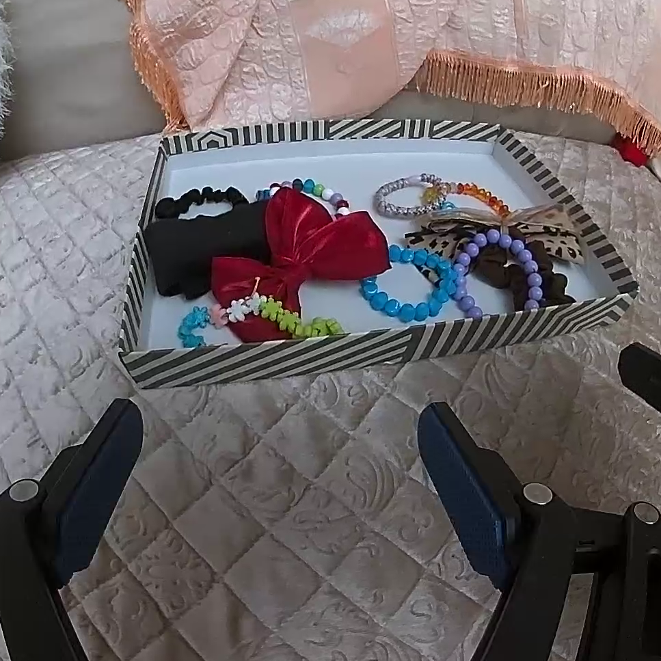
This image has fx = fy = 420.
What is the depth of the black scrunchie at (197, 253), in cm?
25.3
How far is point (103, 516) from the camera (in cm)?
8.0
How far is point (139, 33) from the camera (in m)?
0.335
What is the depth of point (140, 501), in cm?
17.7
